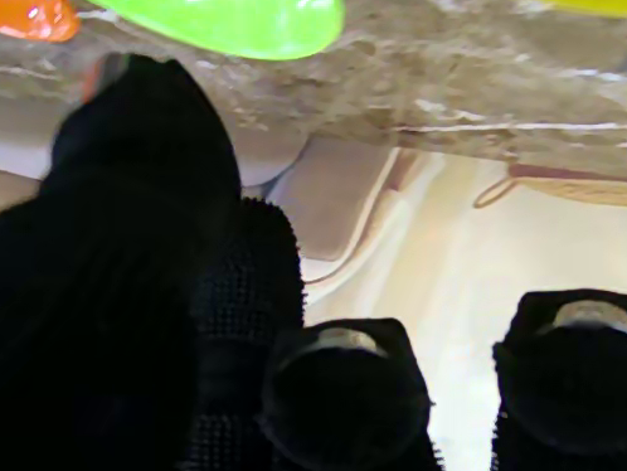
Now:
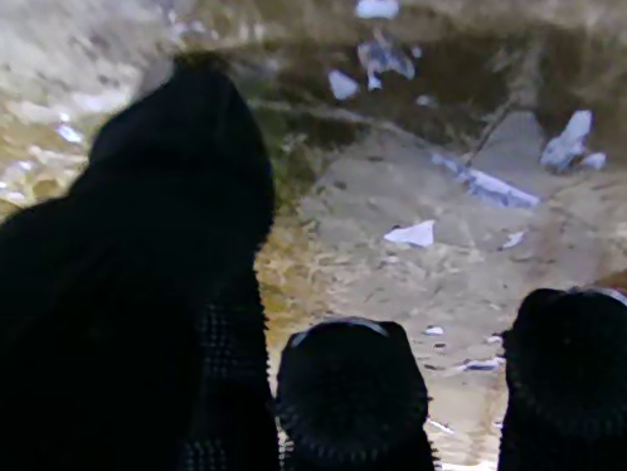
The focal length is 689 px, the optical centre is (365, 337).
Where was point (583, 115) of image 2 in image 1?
moved
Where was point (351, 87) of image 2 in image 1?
moved
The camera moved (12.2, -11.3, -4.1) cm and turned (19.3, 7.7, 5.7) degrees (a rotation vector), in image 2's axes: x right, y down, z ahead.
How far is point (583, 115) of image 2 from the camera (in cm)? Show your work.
In image 1: it moved, so can't triangulate
Depth ≈ 8.7 cm
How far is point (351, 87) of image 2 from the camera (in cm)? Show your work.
In image 1: it moved, so can't triangulate
Depth ≈ 8.9 cm
